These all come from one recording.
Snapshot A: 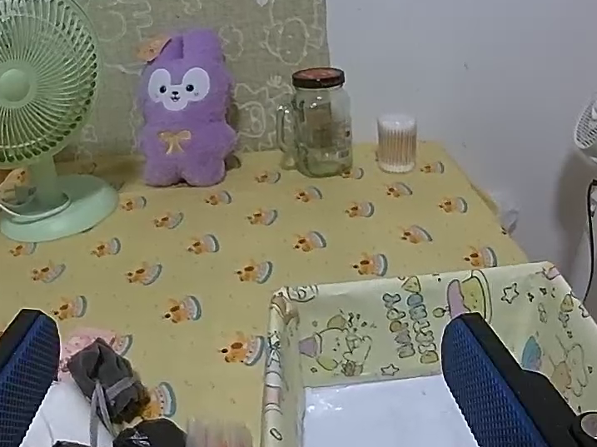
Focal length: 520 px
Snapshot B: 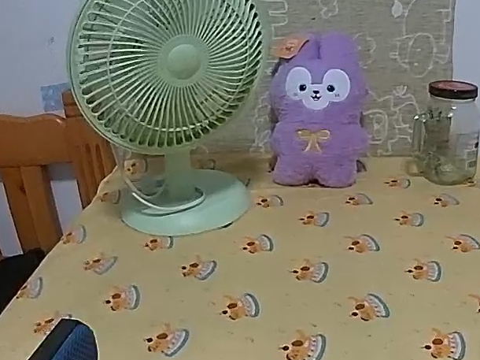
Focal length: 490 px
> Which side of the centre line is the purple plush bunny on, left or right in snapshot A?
Left.
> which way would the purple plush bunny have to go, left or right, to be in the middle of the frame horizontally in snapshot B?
Left.
